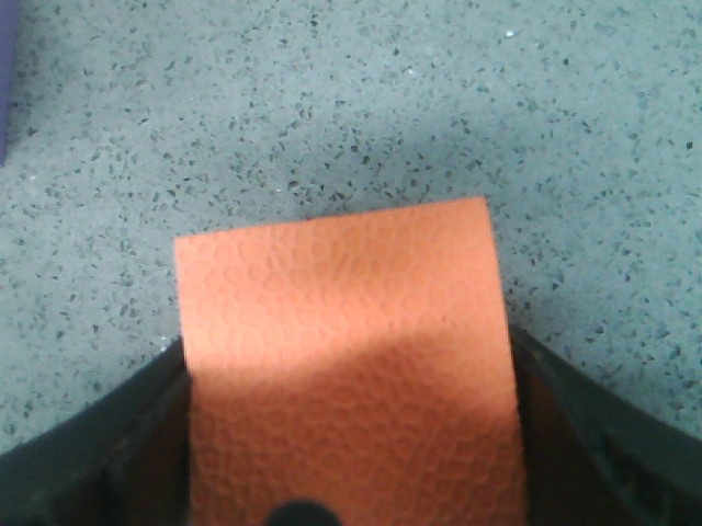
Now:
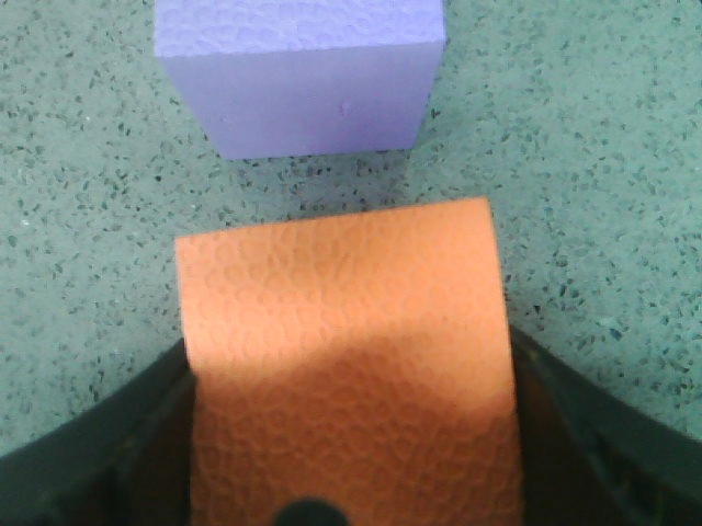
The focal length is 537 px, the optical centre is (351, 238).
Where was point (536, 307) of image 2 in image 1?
[95, 326]
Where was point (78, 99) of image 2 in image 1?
out of view
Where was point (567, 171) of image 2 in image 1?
[151, 191]
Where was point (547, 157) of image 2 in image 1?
[134, 177]
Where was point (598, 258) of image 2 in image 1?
[165, 277]
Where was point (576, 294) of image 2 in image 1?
[137, 313]
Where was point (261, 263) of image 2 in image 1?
moved
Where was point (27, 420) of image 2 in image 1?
out of view
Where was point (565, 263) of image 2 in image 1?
[132, 283]
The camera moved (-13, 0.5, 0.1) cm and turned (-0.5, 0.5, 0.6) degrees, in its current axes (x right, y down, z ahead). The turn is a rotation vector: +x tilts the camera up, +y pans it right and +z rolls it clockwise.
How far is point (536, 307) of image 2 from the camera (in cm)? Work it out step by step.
Same point in image 1: (95, 326)
Lens distortion: small
Without the rotation = (95, 326) rotated by (0.5, -0.5, -0.6) degrees = (91, 324)
Disparity in x = 91 - 536 = -445 px
Pixels from centre = 91 - 351 = -260 px
Depth = (focal length * move right - pixels from centre * move ahead) / disparity = (537 * (-13) - (-260) * 0.1) / (-445) = (-6981 - (-26)) / (-445) = -6955 / (-445) = 15.6 cm
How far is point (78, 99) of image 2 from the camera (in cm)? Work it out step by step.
Same point in image 1: out of view, so can't triangulate
Estimated depth ~ 17.3 cm
